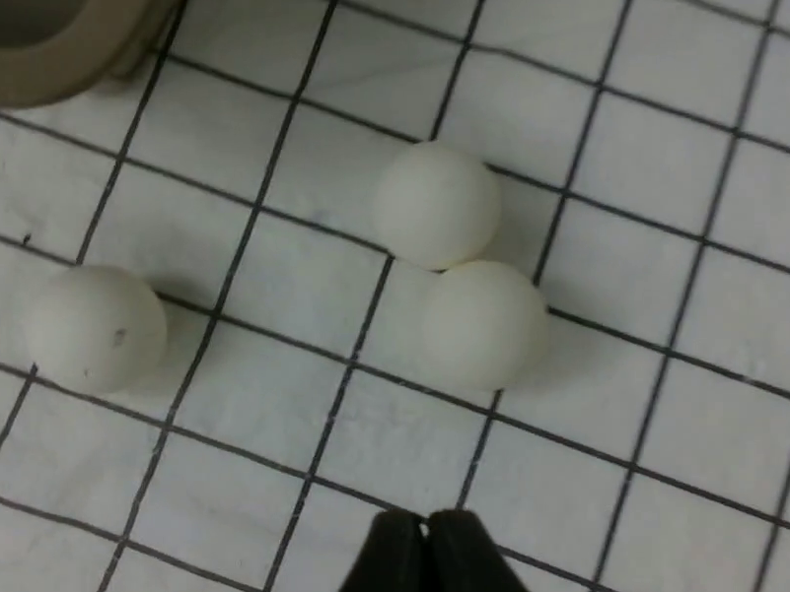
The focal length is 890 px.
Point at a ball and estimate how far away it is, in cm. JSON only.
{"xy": [435, 201], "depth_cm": 29.2}
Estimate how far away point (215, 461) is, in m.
0.302
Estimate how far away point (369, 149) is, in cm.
32.2
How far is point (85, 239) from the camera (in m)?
0.316
